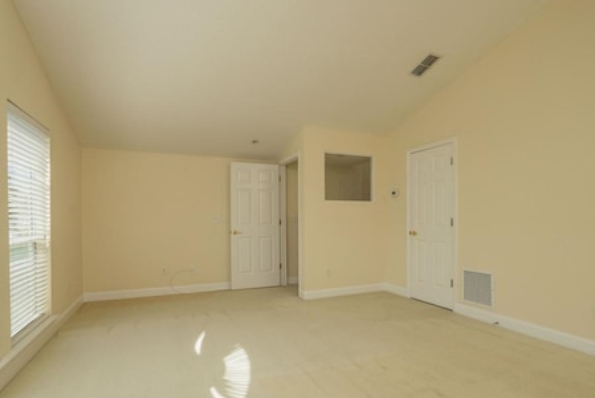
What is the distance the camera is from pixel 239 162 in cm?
514

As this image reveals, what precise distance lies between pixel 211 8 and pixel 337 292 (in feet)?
12.1

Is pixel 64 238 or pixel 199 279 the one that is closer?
pixel 64 238

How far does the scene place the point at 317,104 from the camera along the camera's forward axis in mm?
3985

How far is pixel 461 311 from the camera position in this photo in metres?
3.54

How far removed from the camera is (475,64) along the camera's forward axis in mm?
3614

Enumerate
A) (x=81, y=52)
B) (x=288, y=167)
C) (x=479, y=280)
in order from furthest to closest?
1. (x=288, y=167)
2. (x=479, y=280)
3. (x=81, y=52)

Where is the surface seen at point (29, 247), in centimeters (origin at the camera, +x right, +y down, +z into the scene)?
(-237, 44, 267)

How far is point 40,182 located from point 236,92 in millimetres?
2167

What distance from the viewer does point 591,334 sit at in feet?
8.20

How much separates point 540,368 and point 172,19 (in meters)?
4.05

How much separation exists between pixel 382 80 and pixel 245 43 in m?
1.65

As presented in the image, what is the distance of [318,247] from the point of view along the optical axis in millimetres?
4360

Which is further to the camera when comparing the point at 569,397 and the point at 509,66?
the point at 509,66

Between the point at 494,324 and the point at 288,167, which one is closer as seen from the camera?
the point at 494,324

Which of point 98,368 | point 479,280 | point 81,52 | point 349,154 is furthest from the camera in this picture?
point 349,154

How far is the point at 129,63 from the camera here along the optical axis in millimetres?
3075

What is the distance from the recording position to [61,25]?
8.64 feet

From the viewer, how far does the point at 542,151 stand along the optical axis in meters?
2.97

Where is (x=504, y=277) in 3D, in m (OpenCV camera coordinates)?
(2.20, 0.86, 3.19)

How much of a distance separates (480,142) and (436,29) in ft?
4.29

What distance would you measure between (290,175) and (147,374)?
13.1 ft

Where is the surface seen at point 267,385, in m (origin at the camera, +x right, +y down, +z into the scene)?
(-0.21, 1.28, 1.99)
